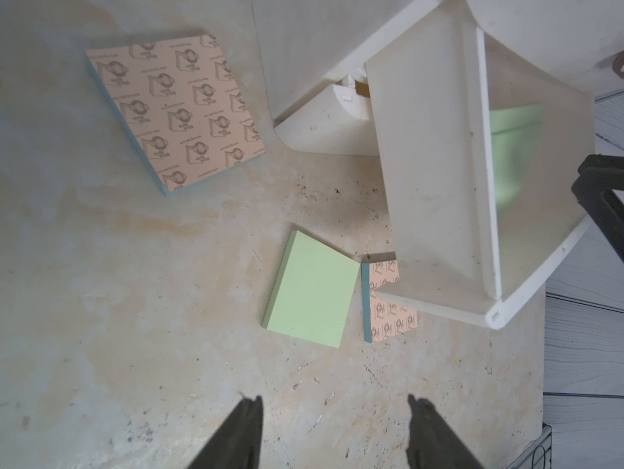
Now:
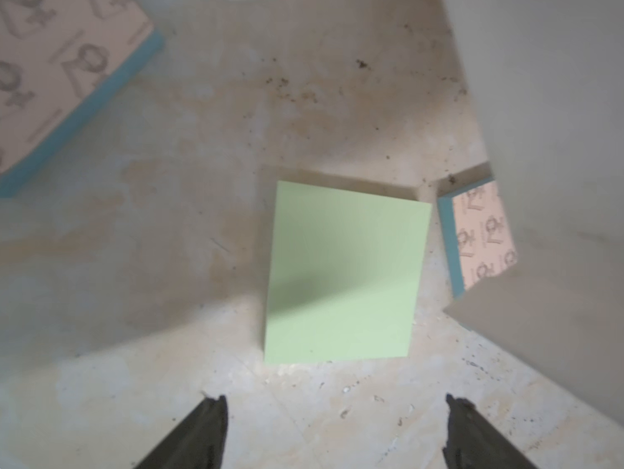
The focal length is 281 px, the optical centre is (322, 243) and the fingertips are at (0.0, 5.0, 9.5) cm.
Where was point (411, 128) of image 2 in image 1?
[353, 226]
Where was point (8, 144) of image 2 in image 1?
[190, 175]
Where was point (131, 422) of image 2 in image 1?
[172, 355]
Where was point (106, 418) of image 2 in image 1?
[159, 346]
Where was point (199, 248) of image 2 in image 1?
[245, 253]
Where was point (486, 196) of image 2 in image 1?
[383, 268]
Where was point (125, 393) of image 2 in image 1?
[176, 332]
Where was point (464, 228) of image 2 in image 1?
[372, 281]
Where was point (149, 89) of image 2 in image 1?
[247, 171]
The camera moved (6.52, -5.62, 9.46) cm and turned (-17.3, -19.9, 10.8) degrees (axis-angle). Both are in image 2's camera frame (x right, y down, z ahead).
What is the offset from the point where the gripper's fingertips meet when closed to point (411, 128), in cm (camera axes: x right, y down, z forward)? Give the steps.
In image 1: (353, 226)
Lens distortion: small
With the camera's turn undone = (353, 226) rotated by (17.3, 19.9, -10.8) degrees = (453, 112)
Parallax in x = 453 - 411 = 42 px
Pixels from centre = 453 - 322 = 131 px
Depth = (focal length * move right - pixels from centre * move ahead) / parallax = (281 * 6.52 - 131 * 9.46) / 42 = (1832.12 - 1239.26) / 42 = 592.86 / 42 = 14.1 cm
Right of the camera ~ 4.5 cm
Down from the camera ~ -5.4 cm
From the fingertips = (right, down, depth) - fingertips = (4.5, -5.4, 14.1) - (0.0, 5.0, 9.5) = (4.5, -10.4, 4.6) cm
Between the fingers? no
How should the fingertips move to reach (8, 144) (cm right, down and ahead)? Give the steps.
In image 1: (190, 175)
Lens distortion: small
With the camera's turn undone = (190, 175) rotated by (17.3, 19.9, -10.8) degrees = (270, 106)
Parallax in x = 270 - 8 = 262 px
Pixels from centre = 270 - 322 = -52 px
Depth = (focal length * move right - pixels from centre * move ahead) / parallax = (281 * 6.52 - (-52) * 9.46) / 262 = (1832.12 - (-491.92)) / 262 = 2324.04 / 262 = 8.9 cm
Right of the camera = (x - centre x) * depth / focal length = (8 - 322) * 8.9 / 281 = -9.9 cm
Down from the camera = (y - centre y) * depth / focal length = (144 - 243) * 8.9 / 281 = -3.1 cm
From the fingertips = (right, down, depth) - fingertips = (-9.9, -3.1, 8.9) - (0.0, 5.0, 9.5) = (-9.9, -8.1, -0.6) cm
Between the fingers? no
